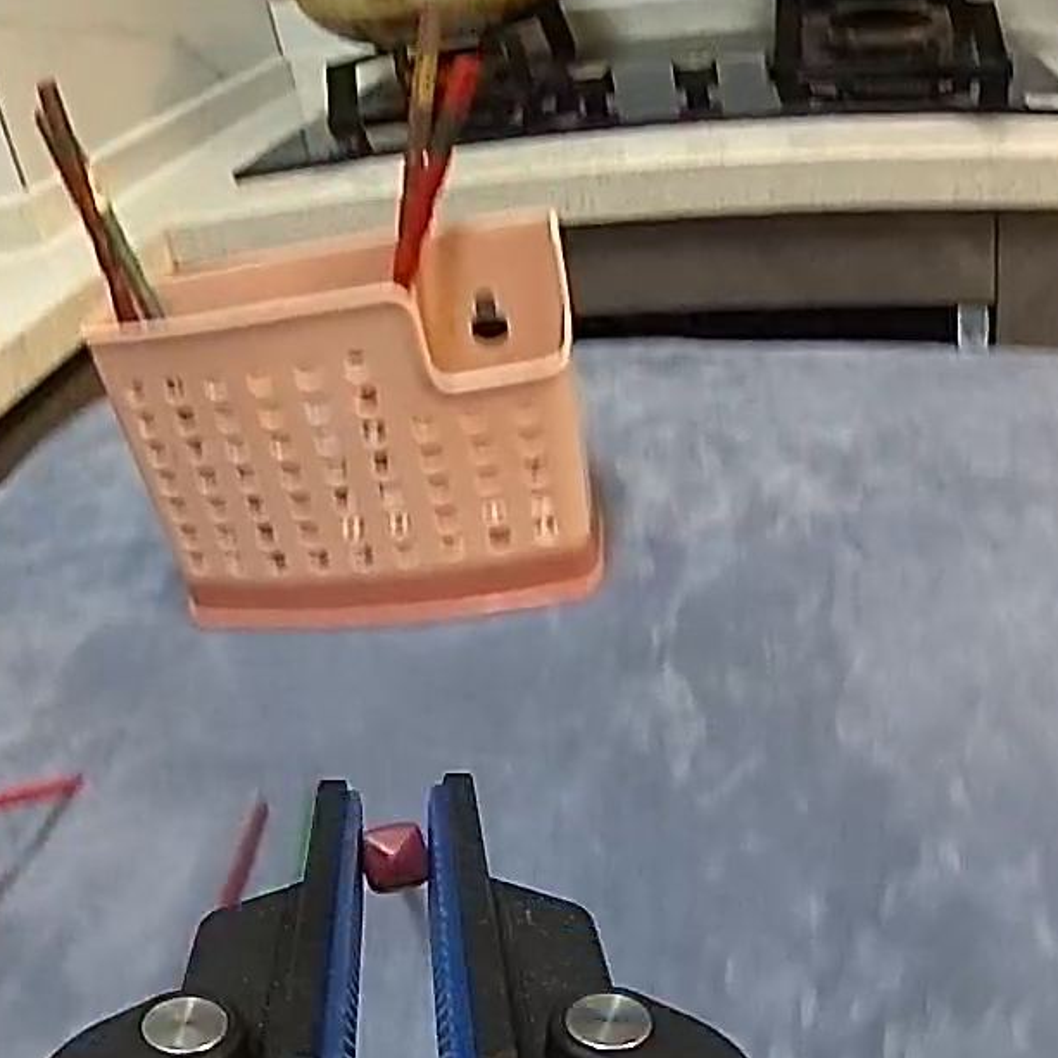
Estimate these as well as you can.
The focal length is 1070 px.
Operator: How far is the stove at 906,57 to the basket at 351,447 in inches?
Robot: 29.7 in
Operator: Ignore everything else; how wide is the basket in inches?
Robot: 7.1 in
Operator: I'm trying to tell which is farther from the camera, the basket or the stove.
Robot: the stove
